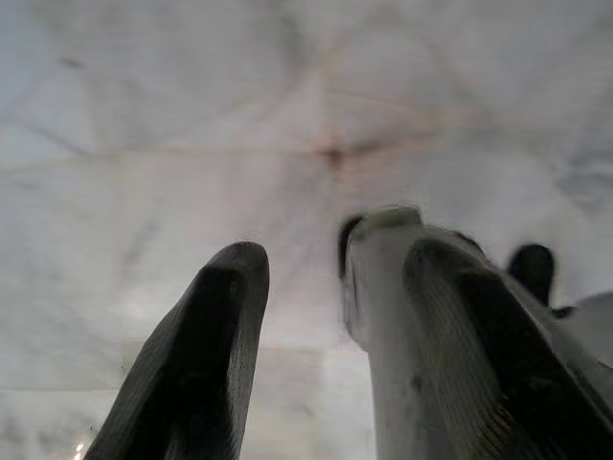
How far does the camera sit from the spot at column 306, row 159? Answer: Approximately 63.0cm
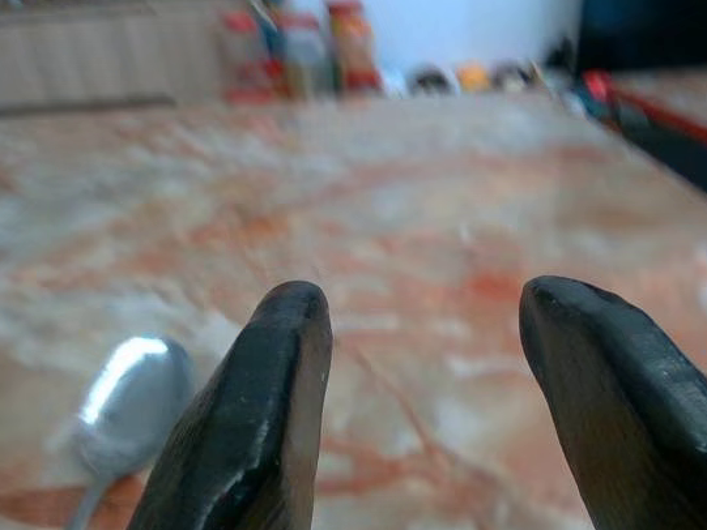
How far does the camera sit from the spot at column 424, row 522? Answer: Approximately 17.0cm
